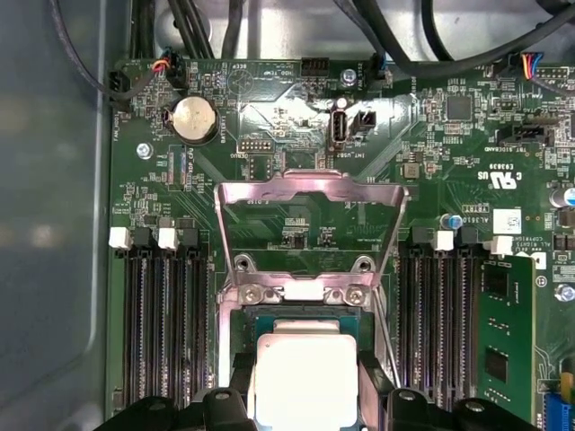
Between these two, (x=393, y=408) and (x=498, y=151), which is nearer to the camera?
(x=393, y=408)

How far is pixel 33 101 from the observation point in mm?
119

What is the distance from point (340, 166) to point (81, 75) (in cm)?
11.7

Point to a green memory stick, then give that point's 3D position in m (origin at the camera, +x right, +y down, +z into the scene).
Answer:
(503, 341), at (0.088, 0.049, 0.142)

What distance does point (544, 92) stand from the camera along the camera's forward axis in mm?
165

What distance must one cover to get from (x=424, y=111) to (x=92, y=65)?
5.89 inches

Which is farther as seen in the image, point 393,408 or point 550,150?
point 550,150

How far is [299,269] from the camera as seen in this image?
163 millimetres

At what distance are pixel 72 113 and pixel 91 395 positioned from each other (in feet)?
0.39

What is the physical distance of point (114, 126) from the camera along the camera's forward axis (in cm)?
16.6

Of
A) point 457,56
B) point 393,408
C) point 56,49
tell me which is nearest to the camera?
point 393,408

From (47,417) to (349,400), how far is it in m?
0.11

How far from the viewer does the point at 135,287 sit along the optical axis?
161mm

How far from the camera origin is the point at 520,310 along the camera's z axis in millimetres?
134

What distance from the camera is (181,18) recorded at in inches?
6.94

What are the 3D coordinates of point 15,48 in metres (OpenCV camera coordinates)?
(-0.085, -0.054, 0.110)

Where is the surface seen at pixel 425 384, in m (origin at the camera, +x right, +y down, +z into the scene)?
(0.063, 0.075, 0.159)

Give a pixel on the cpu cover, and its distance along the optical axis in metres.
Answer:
(310, 188), 0.160 metres

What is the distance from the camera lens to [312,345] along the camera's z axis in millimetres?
147
